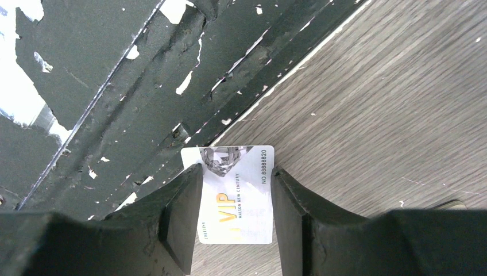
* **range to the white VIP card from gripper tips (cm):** 3.1
